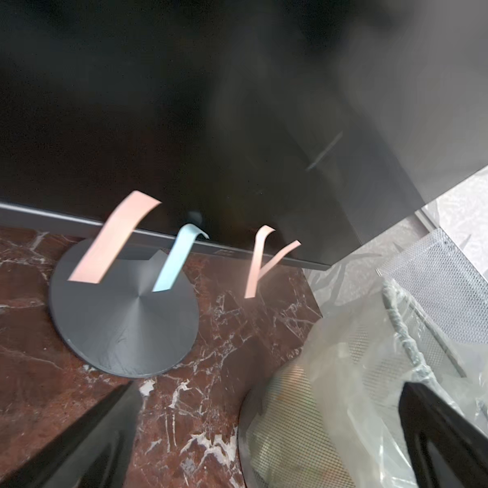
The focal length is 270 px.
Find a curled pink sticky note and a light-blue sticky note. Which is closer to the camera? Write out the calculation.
Curled pink sticky note: at (136, 205), depth ≈ 17.9 cm
Light-blue sticky note: at (188, 232), depth ≈ 22.8 cm
Comparison: 17.9 < 22.8
Closer to the camera: curled pink sticky note
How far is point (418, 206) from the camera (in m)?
0.44
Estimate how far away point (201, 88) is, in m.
0.14
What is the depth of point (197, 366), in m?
0.40
